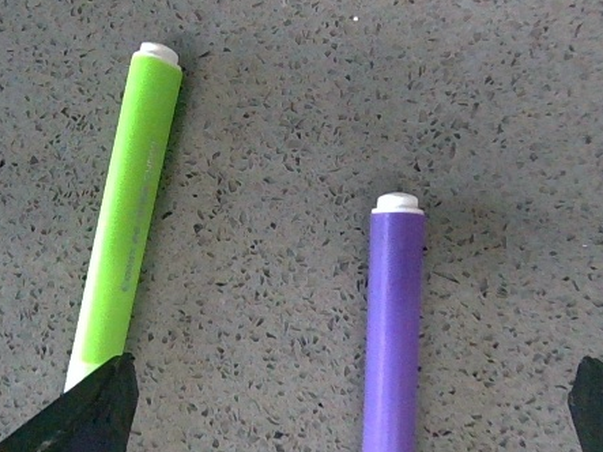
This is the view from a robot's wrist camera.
Q1. How far into the scene is pixel 25,15, counting from the camera? (Unit: centimeters)
A1. 18.4 centimetres.

Q2. Pixel 324,379 — depth? (Unit: centimeters)
A2. 16.5 centimetres.

Q3. What's the camera depth reading for pixel 466,95? (Unit: centimeters)
A3. 17.1 centimetres.

Q4. Distance between pixel 466,95 and pixel 74,296 please
(Unit: centimeters)
A4. 13.9 centimetres.

Q5. Based on this photo, what's the distance between pixel 25,15 and pixel 573,40? (Unit: centimeters)
A5. 17.7 centimetres.

